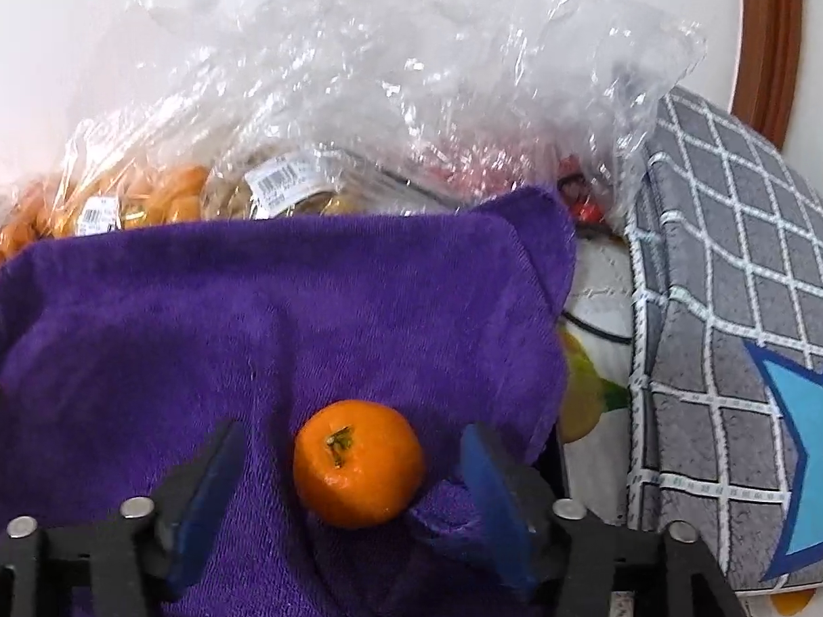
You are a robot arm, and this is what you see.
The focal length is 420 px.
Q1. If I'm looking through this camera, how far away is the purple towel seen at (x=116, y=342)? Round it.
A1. The camera is 21 centimeters from the purple towel seen at (x=116, y=342).

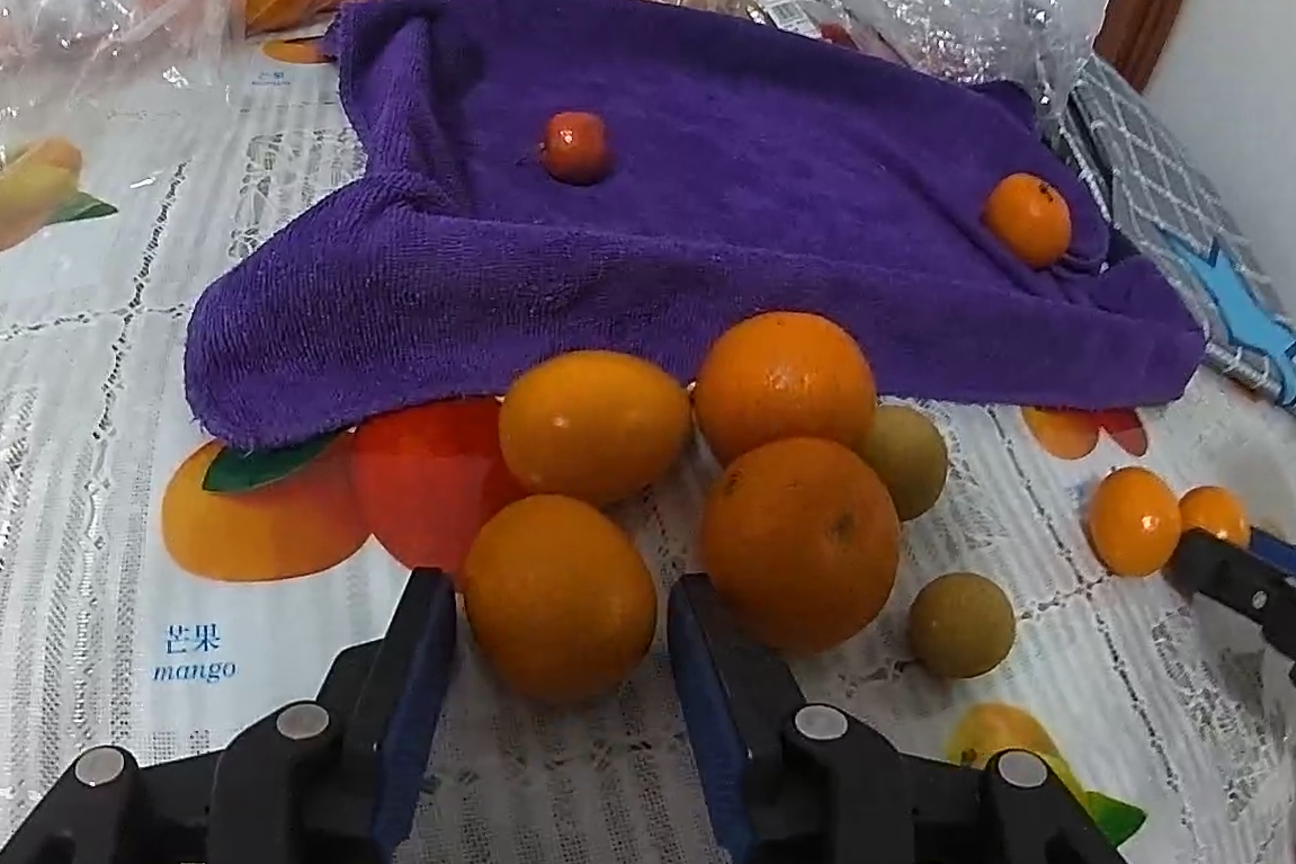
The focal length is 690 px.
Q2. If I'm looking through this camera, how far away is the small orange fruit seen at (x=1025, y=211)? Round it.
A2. The camera is 24 centimeters from the small orange fruit seen at (x=1025, y=211).

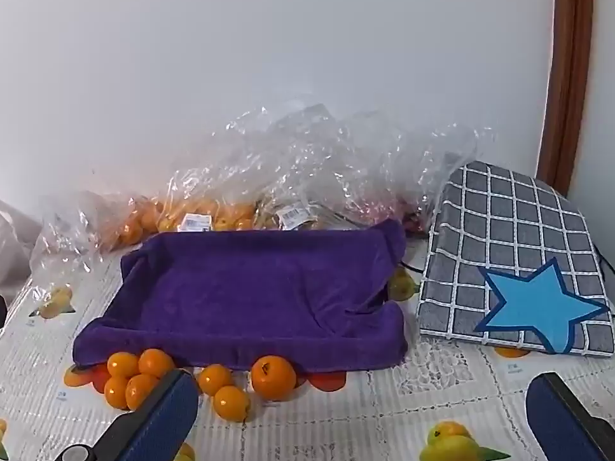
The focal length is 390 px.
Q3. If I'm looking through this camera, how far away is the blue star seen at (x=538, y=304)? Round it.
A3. The camera is 43 centimeters from the blue star seen at (x=538, y=304).

